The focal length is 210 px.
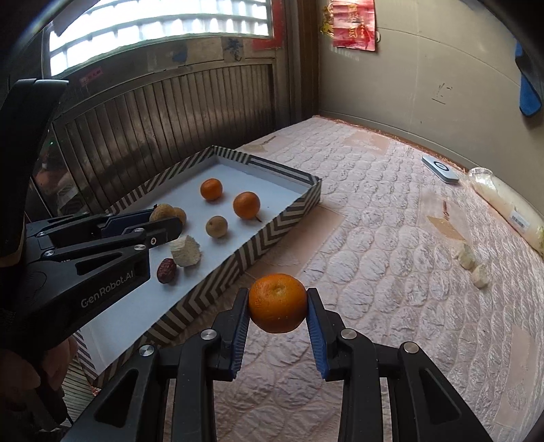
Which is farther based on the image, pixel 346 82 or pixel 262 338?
pixel 346 82

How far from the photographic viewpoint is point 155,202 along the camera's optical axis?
29.5 centimetres

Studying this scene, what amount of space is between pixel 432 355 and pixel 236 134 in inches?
25.11

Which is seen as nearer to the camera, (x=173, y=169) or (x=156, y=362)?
(x=156, y=362)

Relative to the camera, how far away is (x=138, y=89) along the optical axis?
0.264 meters

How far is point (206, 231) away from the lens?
224mm

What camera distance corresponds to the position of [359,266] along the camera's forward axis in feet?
0.661

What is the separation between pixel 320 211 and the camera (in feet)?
0.848

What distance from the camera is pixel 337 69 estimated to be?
55.9 cm

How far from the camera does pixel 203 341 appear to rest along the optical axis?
0.072 m

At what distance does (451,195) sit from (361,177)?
0.195m

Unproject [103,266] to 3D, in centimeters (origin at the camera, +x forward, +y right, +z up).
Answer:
(6.8, -7.3, -1.1)

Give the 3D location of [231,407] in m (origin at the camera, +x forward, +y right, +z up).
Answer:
(0.118, -0.032, -0.124)

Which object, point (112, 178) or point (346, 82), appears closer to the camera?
point (112, 178)

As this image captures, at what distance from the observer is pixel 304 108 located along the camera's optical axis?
67.7 centimetres

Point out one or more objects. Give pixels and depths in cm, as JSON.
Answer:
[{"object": "round orange tangerine", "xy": [278, 303], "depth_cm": 10.1}, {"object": "pink quilted mattress", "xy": [391, 245], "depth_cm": 21.6}]

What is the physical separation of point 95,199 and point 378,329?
0.486 meters

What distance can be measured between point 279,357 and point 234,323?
0.277 feet
